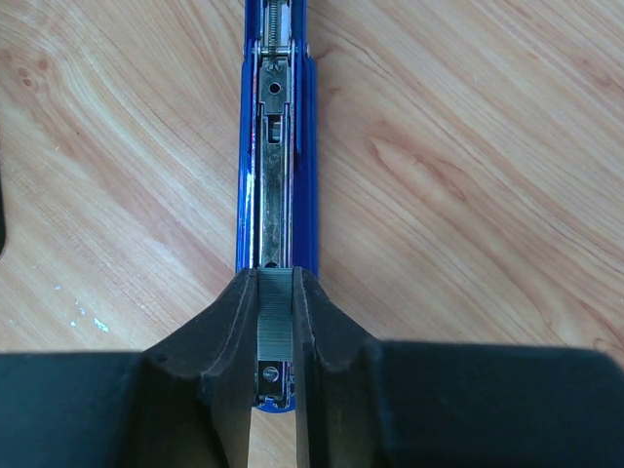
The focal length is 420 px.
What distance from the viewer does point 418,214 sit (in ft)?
0.607

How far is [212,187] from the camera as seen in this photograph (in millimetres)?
185

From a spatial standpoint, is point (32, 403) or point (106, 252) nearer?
point (32, 403)

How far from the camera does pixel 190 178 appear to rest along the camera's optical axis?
0.185 m

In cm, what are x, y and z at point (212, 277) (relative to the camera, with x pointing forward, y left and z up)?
(18.4, 4.5, -1.9)

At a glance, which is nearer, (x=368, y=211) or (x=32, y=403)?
(x=32, y=403)

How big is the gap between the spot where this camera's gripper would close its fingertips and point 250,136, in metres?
0.056

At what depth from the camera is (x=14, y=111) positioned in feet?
0.605

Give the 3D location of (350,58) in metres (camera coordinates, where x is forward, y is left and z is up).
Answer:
(0.185, -0.016, 0.077)

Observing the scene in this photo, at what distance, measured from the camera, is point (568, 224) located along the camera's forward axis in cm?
18.5

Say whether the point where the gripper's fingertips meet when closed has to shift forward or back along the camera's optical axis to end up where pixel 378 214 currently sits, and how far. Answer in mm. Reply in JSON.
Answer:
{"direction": "forward", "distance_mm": 37}

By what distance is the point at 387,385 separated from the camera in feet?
0.115

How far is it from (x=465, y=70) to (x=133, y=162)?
152mm

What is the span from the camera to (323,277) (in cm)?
18.5

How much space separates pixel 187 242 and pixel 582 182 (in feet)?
0.560

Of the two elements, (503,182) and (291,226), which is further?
(503,182)

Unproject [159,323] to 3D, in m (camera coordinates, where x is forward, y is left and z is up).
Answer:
(0.184, 0.069, -0.041)

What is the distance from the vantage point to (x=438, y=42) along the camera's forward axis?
186 millimetres

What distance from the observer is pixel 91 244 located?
0.184 meters

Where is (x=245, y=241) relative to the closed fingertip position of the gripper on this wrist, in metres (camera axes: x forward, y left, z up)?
(0.012, 0.006, 0.014)

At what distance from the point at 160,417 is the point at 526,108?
0.193 metres

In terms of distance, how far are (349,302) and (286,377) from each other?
4.7 centimetres

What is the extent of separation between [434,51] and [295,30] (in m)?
0.064

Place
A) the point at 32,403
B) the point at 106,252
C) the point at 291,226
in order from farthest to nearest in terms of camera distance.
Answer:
1. the point at 106,252
2. the point at 291,226
3. the point at 32,403

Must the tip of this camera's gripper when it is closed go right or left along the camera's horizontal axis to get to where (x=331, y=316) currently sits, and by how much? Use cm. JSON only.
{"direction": "right", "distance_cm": 2.4}

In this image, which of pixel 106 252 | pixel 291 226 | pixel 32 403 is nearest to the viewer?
pixel 32 403

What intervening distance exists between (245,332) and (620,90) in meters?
0.188
